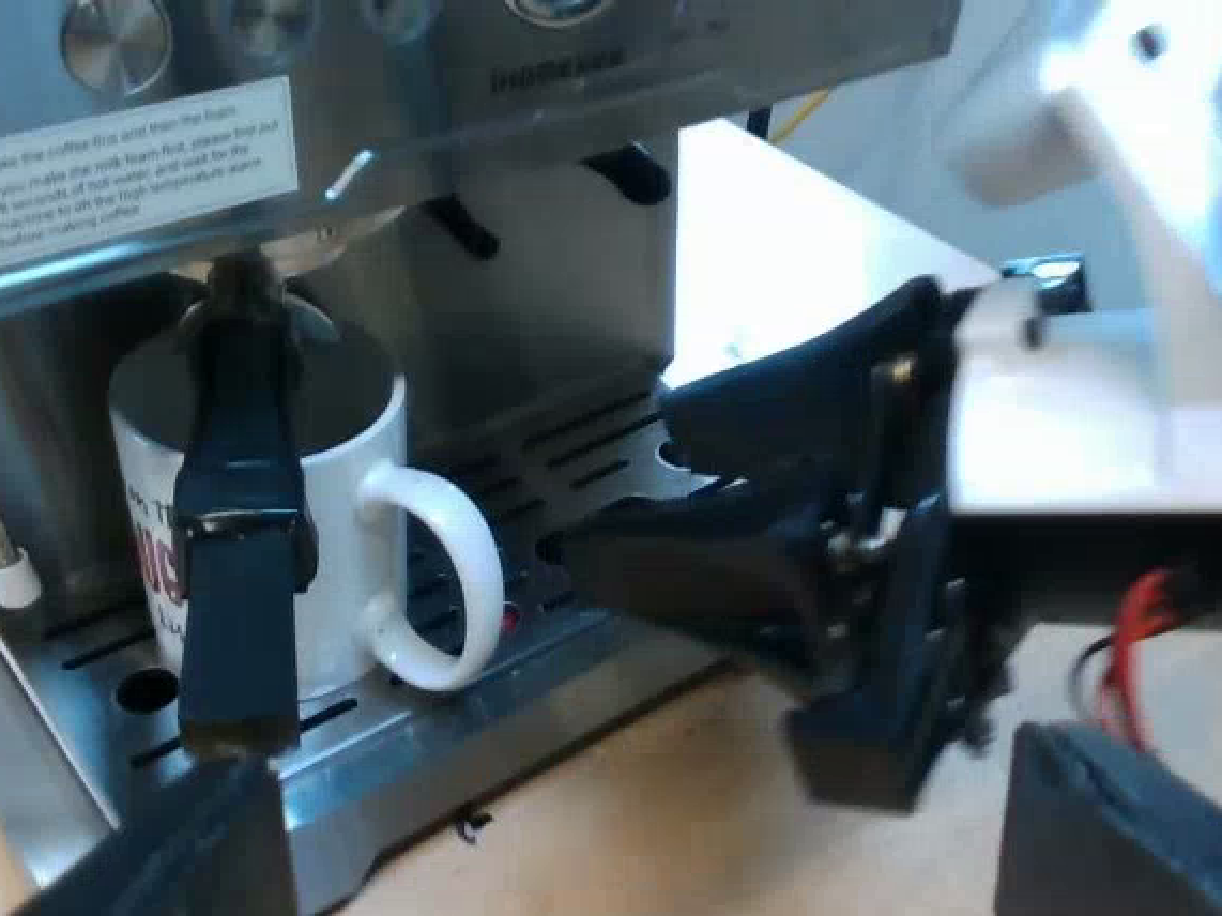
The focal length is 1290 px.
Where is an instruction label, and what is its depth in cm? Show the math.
Position in the image: (118, 172)
Endpoints: (104, 115), (130, 238)
Apparent size = sqrt((130 - 104)**2 + (238 - 115)**2) = 126 px
Actual size ~ 2.4 cm
Depth = focal length * actual size / apparent size = 1290 * 2.4 / 126 = 24.6 cm
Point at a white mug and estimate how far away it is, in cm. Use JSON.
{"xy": [345, 514], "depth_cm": 35.8}
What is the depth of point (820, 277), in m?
0.744
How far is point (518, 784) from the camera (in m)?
0.456
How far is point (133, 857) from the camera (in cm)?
9.5
